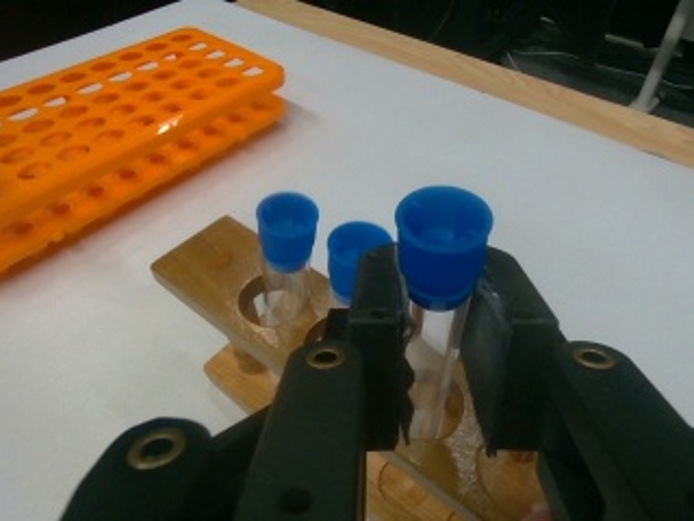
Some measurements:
Tell me if point [142, 166] is farther away than point [185, 335]. Return a boolean. True
Tell me if point [437, 103] is farther away than point [35, 463]. Return a boolean. True
Tell me if point [116, 359] is farther away than point [389, 394]. Return a boolean. True
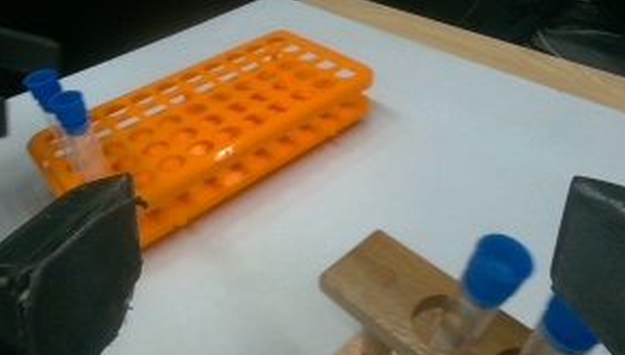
Tell me if point [385, 334] is farther away than point [22, 186]. Return a boolean. False
Tell me if point [28, 67] is farther away than point [608, 46]. Return a boolean. False
Tell me if point [563, 102] is farther away than point [383, 321]. Return a boolean. True
